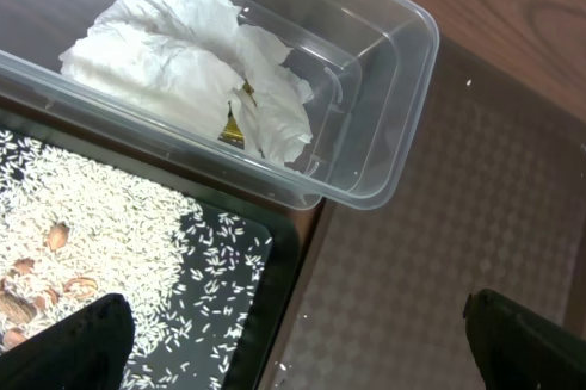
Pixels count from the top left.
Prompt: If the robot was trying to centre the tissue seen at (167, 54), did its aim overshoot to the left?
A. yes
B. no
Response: B

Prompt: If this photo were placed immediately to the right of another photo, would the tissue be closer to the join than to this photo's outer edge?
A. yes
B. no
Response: A

